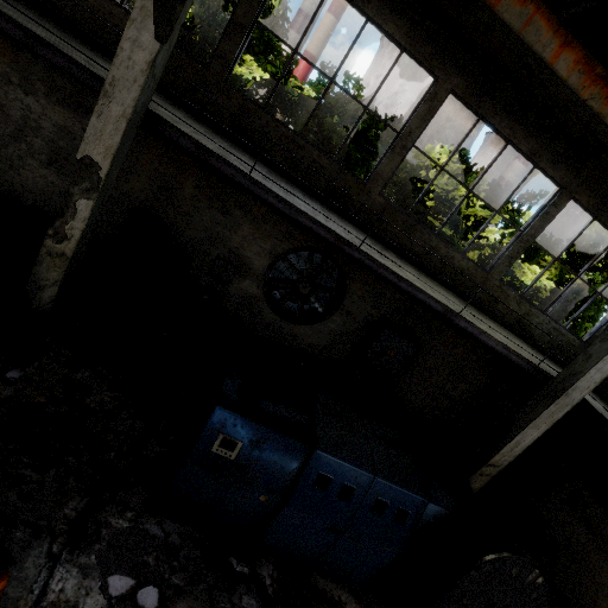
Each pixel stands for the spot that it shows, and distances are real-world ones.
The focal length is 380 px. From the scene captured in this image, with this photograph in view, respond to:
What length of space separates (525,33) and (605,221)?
251 inches

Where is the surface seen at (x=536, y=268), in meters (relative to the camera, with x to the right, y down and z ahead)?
(9.23, -1.37, 14.65)

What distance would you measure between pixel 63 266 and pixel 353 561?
6.68 m

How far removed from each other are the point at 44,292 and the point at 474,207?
14.1 meters

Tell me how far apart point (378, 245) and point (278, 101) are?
11.3m

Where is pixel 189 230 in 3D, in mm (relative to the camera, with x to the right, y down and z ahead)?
(-2730, -1753, 9370)

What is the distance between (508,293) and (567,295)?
41.8 feet

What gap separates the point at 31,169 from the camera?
346 inches

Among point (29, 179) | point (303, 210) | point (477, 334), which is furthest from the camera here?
point (29, 179)

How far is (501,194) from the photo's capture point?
15.5 m

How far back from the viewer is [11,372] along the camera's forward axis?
5.76m

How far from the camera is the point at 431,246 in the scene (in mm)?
9586

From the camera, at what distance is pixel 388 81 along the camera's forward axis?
71.5 m

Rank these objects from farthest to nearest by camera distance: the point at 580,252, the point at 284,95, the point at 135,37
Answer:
the point at 580,252 > the point at 284,95 > the point at 135,37

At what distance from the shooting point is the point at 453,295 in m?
9.72

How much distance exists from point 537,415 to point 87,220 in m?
9.62

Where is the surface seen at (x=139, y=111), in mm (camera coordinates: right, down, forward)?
(-2414, -2855, 5822)

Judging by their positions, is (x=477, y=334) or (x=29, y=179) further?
(x=29, y=179)

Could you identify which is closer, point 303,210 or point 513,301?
point 303,210

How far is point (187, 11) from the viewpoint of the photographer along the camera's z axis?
548 centimetres

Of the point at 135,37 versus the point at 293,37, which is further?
the point at 293,37

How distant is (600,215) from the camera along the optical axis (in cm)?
931

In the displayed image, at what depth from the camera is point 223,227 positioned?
9343 mm
